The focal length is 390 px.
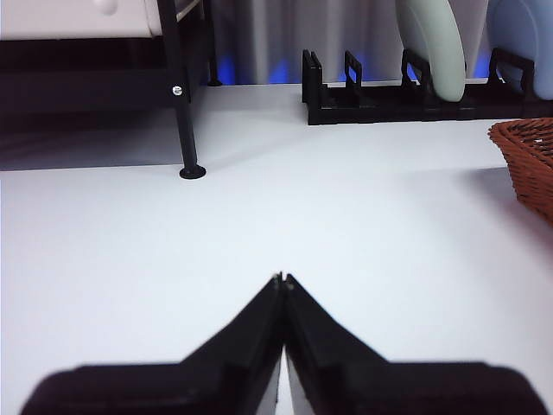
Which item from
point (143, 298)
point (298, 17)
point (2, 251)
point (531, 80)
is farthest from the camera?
point (298, 17)

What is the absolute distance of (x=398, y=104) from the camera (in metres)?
0.565

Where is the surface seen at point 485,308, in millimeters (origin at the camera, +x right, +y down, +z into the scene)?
(135, 67, 264)

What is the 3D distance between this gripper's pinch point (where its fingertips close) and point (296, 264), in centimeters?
17.1

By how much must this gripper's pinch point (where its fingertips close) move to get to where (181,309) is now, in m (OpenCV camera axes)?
(-0.068, 0.042, 0.132)

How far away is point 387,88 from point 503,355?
48.5 cm

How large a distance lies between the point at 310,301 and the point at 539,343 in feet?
0.679

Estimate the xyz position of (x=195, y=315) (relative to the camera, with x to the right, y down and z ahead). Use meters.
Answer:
(-0.058, 0.071, 0.261)

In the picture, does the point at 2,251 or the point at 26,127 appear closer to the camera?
the point at 2,251

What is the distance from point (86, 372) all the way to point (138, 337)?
209mm

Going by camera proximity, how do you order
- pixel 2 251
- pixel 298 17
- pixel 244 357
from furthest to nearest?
pixel 298 17
pixel 2 251
pixel 244 357

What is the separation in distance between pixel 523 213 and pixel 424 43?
10.79 inches

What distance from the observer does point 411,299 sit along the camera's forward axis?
271mm

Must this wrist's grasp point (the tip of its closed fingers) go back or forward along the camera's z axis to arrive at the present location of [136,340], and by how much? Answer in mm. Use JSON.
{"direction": "forward", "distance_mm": 112}

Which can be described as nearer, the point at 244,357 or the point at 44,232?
the point at 244,357

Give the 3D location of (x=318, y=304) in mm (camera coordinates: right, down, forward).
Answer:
(10, 26, 106)

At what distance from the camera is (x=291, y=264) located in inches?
11.92

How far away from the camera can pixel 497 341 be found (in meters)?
0.241

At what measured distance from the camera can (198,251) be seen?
31.7 cm

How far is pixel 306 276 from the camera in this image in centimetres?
29.1

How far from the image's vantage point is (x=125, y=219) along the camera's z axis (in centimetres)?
35.7

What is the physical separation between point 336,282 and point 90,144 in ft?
1.251

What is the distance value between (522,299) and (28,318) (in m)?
0.332

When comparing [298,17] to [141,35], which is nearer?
[141,35]

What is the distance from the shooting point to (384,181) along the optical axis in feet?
1.348

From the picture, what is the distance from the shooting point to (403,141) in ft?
1.639

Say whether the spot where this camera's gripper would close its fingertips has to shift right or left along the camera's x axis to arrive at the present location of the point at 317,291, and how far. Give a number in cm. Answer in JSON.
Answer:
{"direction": "right", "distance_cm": 2.4}
